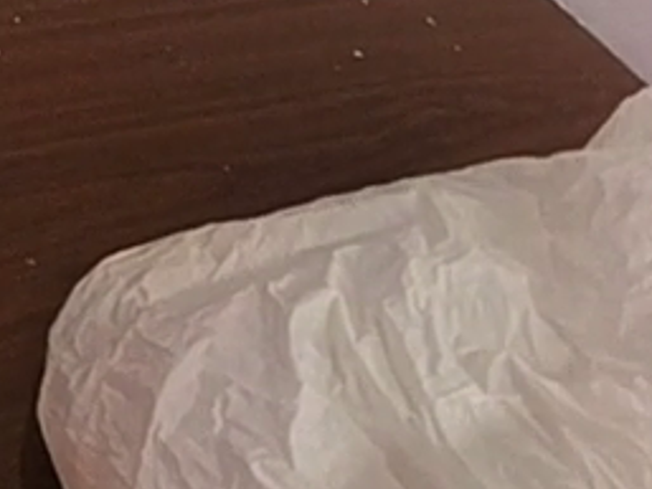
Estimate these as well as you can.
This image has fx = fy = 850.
How far does the camera sit from point column 582, row 97? Answer in a sentence.
I'd say 69.0 cm.
Work out which of point column 455, row 373 and point column 16, row 404 is closer to the camera. Tell me briefly.
Going with point column 455, row 373.
Is point column 483, row 39 out past 100 cm from the camera?
No
Estimate the distance that separates point column 582, row 97 and point column 546, row 26. Tell me briefly.
Around 11.8 cm, point to point.
Estimate depth: point column 353, row 467. Answer in a sentence.
That's 19.0 cm.
